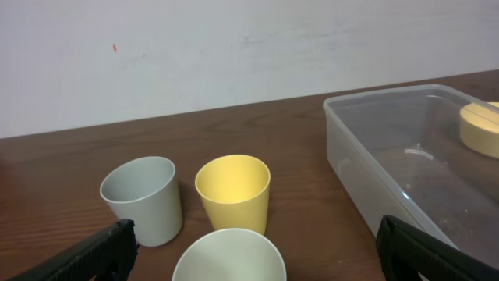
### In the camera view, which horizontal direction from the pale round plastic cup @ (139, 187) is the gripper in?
right

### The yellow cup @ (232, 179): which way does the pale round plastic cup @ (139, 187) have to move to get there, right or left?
right

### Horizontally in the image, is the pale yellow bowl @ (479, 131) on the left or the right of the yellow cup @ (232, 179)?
right

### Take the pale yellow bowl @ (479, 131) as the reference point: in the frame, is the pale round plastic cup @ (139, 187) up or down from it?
down

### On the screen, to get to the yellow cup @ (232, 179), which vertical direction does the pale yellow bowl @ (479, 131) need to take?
down

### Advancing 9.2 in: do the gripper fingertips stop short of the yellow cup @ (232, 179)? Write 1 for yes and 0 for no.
0

